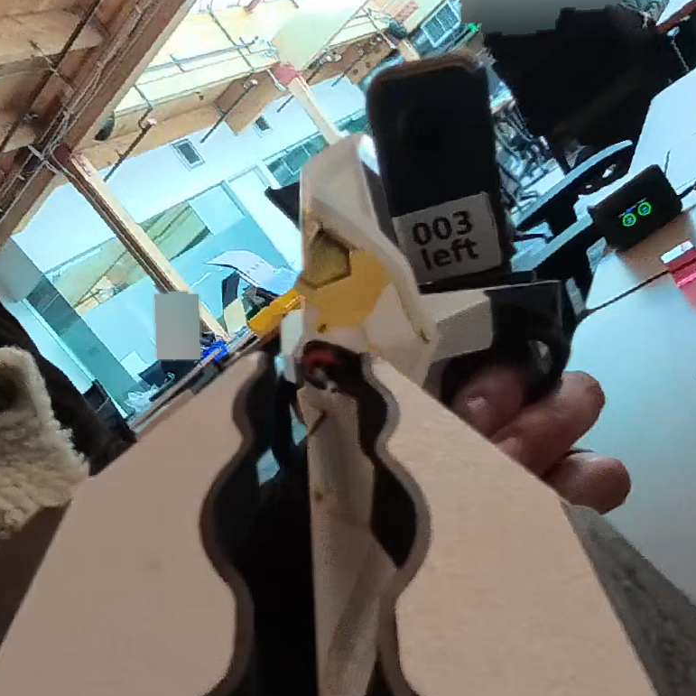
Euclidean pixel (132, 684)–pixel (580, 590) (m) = 0.049
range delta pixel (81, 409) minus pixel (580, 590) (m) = 0.263
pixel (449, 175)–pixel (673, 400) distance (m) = 0.259
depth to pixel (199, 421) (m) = 0.110
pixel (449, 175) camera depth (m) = 0.291
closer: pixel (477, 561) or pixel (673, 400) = pixel (477, 561)
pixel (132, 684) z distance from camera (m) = 0.067
